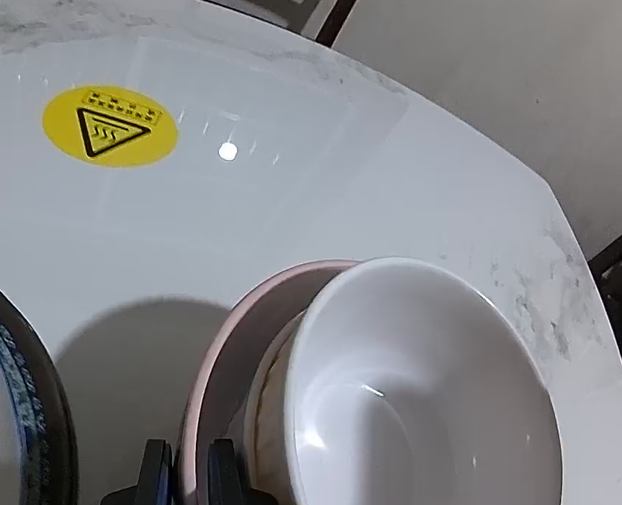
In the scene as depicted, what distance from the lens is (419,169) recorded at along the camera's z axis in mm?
487

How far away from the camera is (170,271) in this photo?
24.4cm

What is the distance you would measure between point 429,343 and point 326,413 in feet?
0.154

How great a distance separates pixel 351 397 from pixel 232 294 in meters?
0.113

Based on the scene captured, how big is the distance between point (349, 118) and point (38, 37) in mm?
316

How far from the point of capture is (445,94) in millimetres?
1326

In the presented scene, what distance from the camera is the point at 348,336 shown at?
156 millimetres

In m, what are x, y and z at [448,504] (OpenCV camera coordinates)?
(0.056, 0.089, 0.147)

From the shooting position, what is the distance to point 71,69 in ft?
1.044

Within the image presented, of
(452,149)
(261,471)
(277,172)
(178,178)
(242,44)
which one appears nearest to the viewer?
(261,471)

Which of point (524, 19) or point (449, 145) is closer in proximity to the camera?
point (449, 145)

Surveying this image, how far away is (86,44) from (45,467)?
0.365m

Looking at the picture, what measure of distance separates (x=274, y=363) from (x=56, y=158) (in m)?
0.225

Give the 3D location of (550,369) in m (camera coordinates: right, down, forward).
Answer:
(0.248, 0.101, 0.408)

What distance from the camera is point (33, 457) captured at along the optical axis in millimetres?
132

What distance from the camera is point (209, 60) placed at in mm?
421

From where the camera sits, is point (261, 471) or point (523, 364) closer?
point (261, 471)

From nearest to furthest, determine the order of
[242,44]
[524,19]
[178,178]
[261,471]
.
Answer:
[261,471] → [178,178] → [242,44] → [524,19]

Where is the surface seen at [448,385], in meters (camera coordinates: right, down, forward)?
(0.055, 0.049, 0.169)

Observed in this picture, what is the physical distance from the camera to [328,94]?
490 mm

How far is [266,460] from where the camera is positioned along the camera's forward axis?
0.305 feet

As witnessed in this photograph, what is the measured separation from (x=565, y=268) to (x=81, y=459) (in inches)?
24.92
